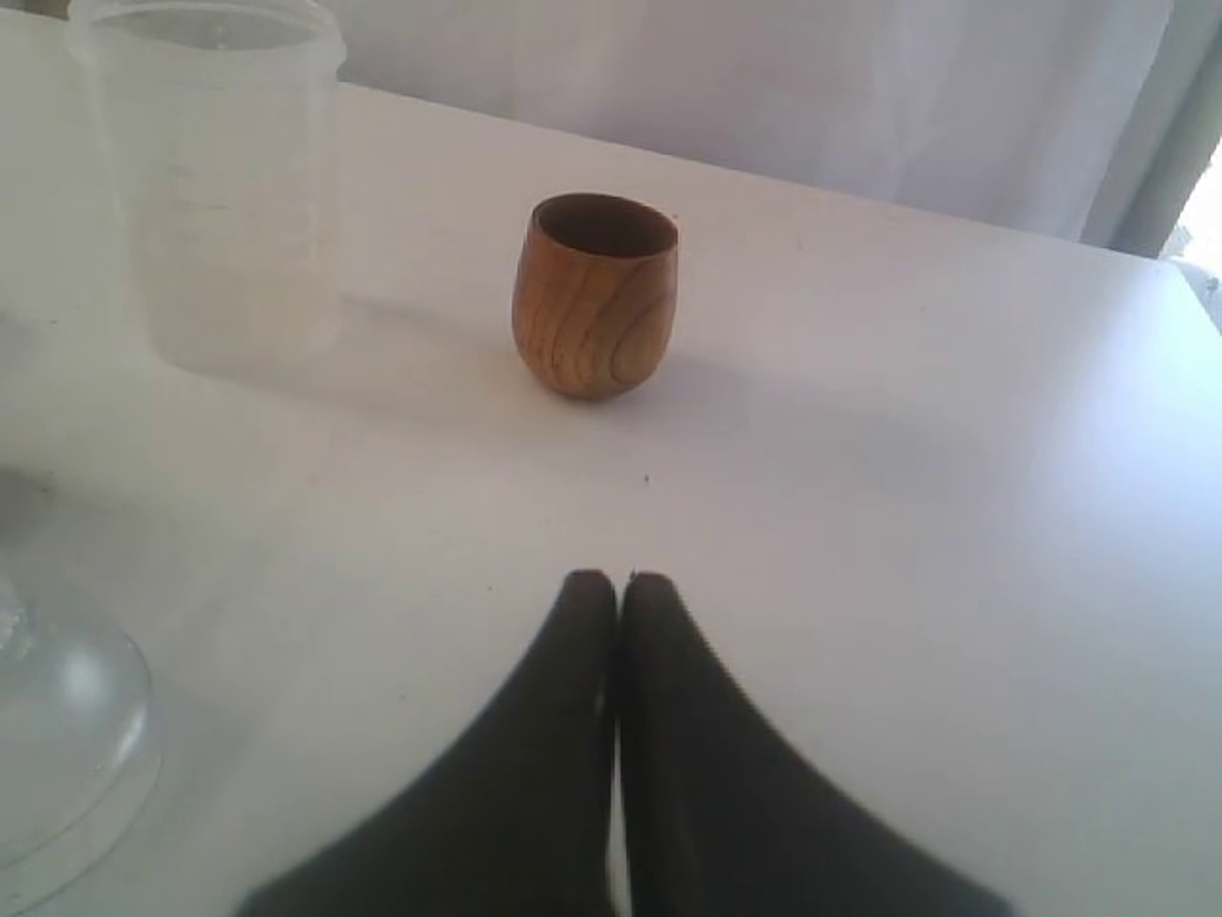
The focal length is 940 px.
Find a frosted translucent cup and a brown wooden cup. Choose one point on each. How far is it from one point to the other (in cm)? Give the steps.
Frosted translucent cup: at (216, 172), depth ≈ 36.7 cm
Brown wooden cup: at (594, 293), depth ≈ 39.6 cm
Difference in the image plane ≈ 15.2 cm
Depth difference = 39.6 - 36.7 = 2.9 cm
Total distance = sqrt(difference in the image plane^2 + depth difference^2) = sqrt(15.2^2 + 2.9^2) = 15.5 cm
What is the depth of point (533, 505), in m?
0.38
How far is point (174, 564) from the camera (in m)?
0.33
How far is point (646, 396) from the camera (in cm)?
45.6
